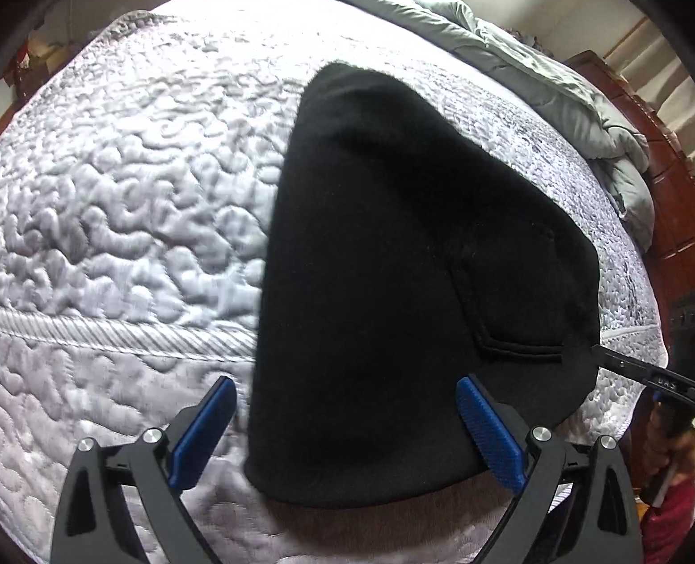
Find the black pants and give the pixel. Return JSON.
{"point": [405, 281]}
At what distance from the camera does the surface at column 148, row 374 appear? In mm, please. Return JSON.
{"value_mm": 99}
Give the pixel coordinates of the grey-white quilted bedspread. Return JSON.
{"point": [123, 196]}
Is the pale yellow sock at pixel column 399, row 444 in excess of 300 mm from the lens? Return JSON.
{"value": null}
